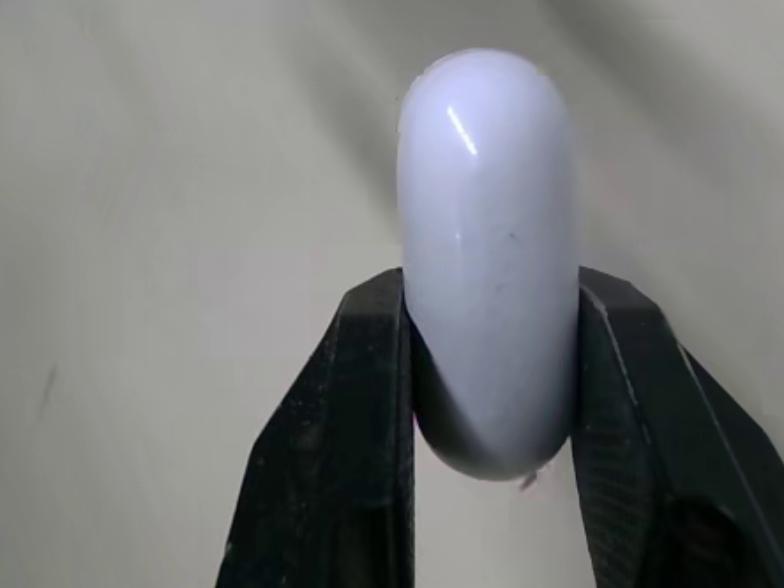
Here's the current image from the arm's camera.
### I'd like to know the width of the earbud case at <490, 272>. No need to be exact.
Approximately 0.02 m

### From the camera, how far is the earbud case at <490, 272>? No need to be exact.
Approximately 0.07 m

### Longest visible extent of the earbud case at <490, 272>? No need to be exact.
Approximately 0.05 m

